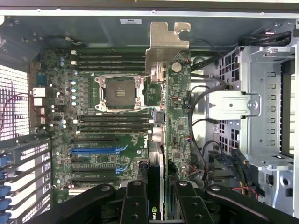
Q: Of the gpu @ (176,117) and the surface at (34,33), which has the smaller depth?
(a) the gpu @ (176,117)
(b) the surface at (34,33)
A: b
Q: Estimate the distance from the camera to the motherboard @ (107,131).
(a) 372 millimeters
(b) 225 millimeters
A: a
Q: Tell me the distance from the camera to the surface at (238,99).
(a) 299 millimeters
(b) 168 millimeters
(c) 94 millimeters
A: a
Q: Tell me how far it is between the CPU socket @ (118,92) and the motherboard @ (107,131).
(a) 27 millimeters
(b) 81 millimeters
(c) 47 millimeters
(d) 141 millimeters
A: b
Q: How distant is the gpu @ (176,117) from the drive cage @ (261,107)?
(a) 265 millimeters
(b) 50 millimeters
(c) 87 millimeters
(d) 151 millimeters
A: d
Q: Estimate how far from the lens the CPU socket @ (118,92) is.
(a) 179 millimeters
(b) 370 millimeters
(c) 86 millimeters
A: b
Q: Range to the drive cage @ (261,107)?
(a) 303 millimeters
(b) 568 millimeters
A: a
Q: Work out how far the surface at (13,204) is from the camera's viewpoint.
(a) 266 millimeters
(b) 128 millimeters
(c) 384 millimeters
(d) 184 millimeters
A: a
